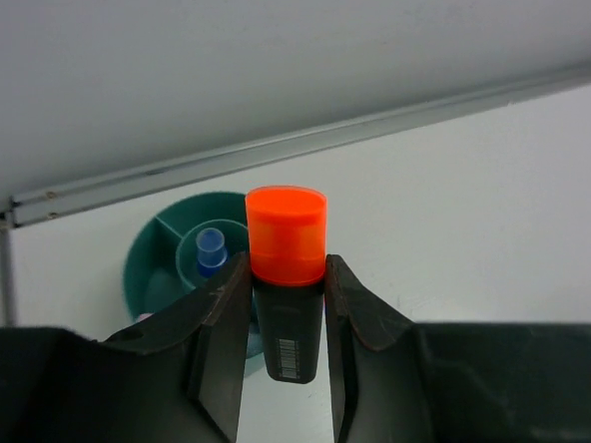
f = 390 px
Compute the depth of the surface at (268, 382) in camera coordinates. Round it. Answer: 35 cm.
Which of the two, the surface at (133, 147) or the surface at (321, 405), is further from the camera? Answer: The surface at (133, 147).
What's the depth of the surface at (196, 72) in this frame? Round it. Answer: 44 cm.
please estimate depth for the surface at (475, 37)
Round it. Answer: 57 cm.
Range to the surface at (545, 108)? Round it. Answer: 60 cm.
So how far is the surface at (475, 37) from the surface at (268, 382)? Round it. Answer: 55 cm.
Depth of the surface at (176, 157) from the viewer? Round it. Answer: 52 cm.
